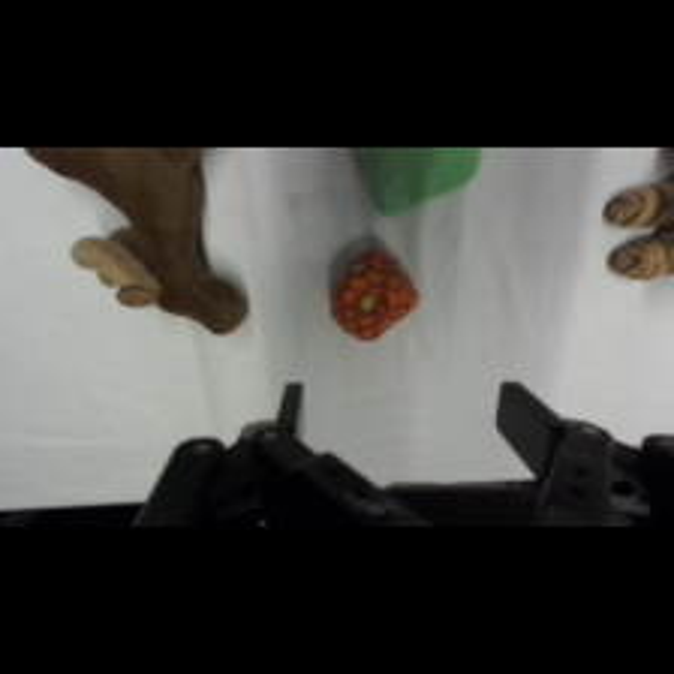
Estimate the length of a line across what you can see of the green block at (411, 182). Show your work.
Actual size: about 7.2 cm
Opposite edges: (368, 182), (467, 182)
Size in pixels = 467 - 368 = 99 px
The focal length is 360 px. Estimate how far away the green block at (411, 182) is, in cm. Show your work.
Distance = focal length * actual size / size in pixels = 360 * 7.2 / 99 = 26.2 cm
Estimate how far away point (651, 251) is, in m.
0.273
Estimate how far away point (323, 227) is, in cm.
29.1
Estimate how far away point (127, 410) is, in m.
0.363
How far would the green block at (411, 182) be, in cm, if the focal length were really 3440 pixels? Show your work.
Distance = focal length * actual size / size in pixels = 3440 * 7.2 / 99 = 250.2 cm
